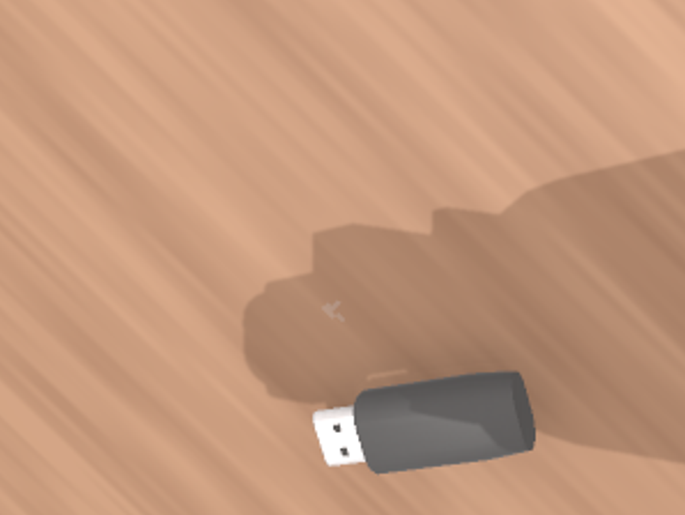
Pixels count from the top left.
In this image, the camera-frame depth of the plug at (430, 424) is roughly 17.7 centimetres.
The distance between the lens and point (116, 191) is 18.9 centimetres.
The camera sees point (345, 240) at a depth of 18.1 centimetres.
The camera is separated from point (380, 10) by 16.9 centimetres.
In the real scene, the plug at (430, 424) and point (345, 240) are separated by 2.7 centimetres, point to point.
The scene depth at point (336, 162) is 17.7 centimetres.
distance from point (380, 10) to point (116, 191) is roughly 4.7 centimetres
